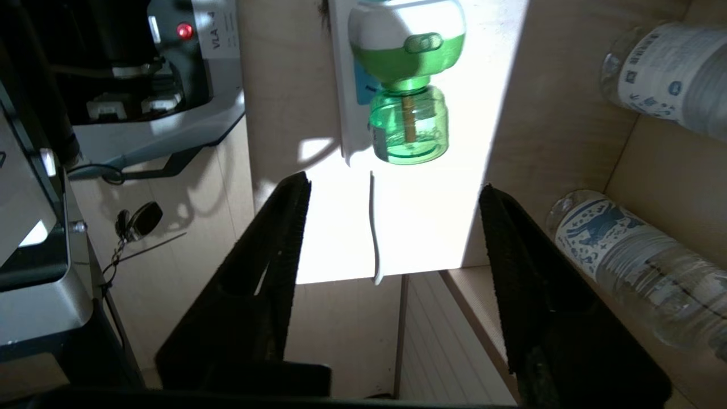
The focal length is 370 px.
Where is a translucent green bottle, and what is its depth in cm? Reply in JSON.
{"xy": [407, 120], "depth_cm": 19.9}
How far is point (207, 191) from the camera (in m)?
1.10
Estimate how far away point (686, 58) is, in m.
0.24
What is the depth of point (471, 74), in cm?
28.7
